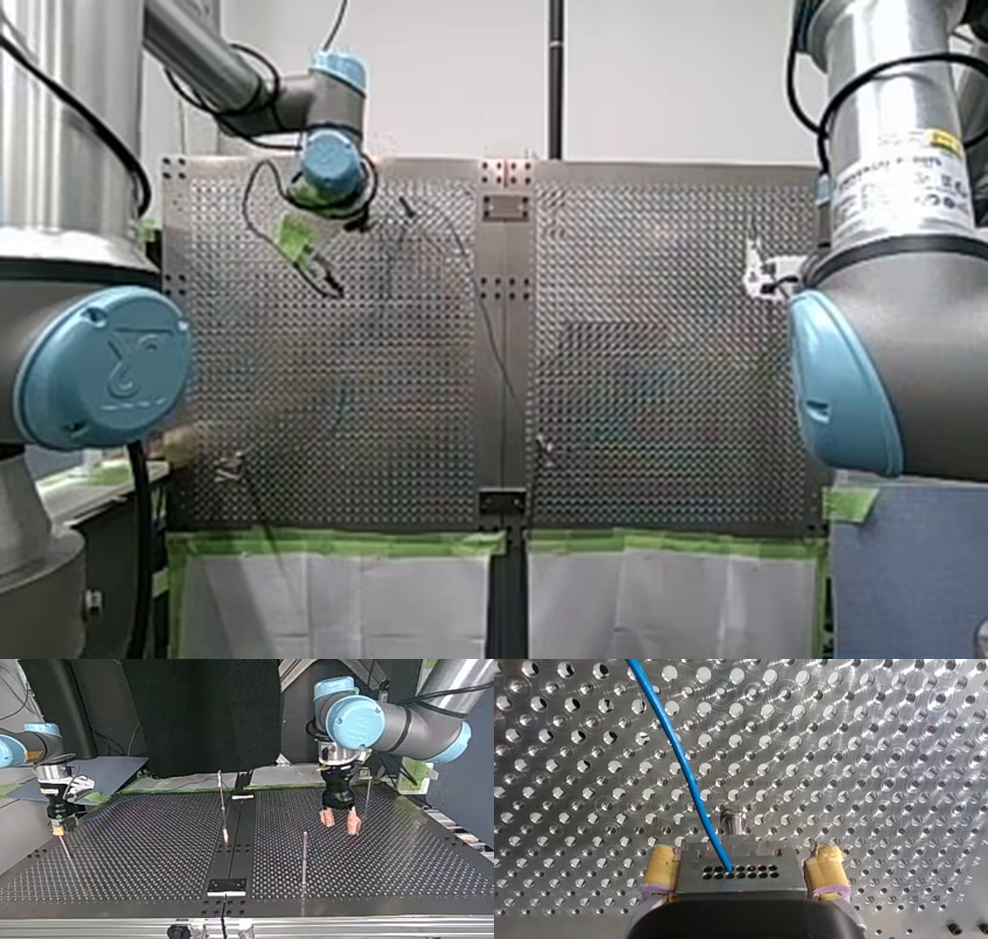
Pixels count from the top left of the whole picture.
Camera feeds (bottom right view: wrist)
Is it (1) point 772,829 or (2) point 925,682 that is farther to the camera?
(1) point 772,829

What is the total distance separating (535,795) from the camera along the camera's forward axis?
0.794ft

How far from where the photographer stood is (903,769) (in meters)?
0.248

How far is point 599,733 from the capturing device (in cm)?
22.3

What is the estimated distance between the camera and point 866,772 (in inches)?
9.74

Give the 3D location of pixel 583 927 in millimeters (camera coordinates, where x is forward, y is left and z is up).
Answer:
(304, 137, -102)

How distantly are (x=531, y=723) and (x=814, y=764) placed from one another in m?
0.183

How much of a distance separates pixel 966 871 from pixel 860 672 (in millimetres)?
198

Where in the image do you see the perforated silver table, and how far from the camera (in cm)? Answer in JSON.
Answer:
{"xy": [871, 746], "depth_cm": 23.8}

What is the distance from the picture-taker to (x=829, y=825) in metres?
0.267

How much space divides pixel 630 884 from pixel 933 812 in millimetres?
244

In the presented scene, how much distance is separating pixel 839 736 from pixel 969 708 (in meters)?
0.085

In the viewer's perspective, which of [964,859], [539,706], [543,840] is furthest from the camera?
[964,859]

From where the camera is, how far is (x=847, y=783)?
0.822 ft

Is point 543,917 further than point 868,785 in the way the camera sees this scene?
Yes

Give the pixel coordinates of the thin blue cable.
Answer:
(681,758)

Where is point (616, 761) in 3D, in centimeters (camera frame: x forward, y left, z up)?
(23.3, 8.3, 3.2)

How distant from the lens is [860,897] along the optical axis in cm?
30.5

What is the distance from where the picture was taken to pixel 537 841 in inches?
10.22
